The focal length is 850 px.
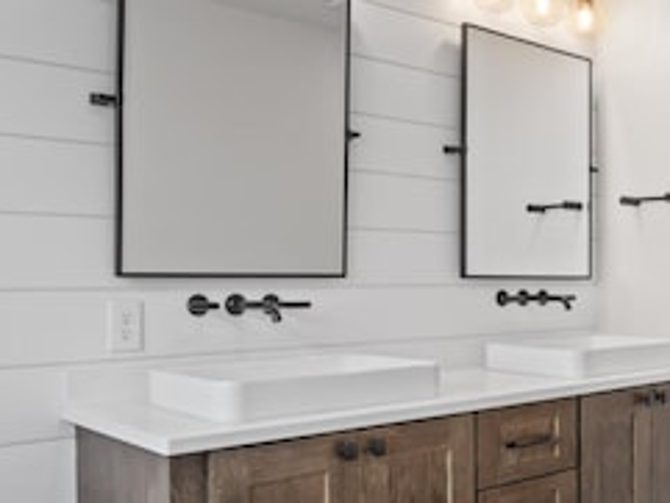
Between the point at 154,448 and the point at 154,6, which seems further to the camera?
the point at 154,6

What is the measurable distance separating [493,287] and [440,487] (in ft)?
3.35

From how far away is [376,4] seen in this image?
276 cm

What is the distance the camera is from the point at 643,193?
10.3 ft

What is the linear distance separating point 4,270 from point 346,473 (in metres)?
0.90

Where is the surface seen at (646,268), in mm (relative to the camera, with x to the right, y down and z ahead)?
(1210, 60, 3143)

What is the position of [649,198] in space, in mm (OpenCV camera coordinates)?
(1195, -209, 3085)

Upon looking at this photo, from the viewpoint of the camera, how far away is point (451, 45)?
2931mm

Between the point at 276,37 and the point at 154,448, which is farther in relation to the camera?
the point at 276,37

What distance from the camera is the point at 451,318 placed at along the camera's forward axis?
288cm

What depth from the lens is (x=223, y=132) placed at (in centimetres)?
245

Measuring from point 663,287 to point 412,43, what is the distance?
1.30 meters

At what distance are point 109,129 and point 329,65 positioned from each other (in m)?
0.65

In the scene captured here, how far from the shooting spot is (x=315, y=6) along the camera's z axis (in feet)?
8.52

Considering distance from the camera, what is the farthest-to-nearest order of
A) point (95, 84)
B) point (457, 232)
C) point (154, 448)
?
point (457, 232), point (95, 84), point (154, 448)

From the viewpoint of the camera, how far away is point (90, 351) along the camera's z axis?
2.26 m

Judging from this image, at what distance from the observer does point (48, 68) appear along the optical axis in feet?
7.40

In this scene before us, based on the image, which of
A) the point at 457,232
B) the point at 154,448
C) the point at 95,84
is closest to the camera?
the point at 154,448

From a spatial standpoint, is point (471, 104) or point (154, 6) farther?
point (471, 104)

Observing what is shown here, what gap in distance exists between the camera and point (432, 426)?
214cm

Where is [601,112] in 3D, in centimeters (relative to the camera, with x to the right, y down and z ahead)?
(108, -57, 333)

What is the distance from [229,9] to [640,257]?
68.5 inches

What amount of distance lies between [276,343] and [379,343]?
357mm
